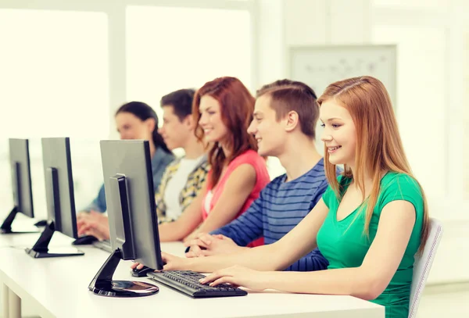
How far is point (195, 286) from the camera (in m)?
1.83
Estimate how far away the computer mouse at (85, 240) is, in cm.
302.9
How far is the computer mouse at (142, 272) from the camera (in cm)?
210.0
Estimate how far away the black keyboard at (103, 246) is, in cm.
289.8
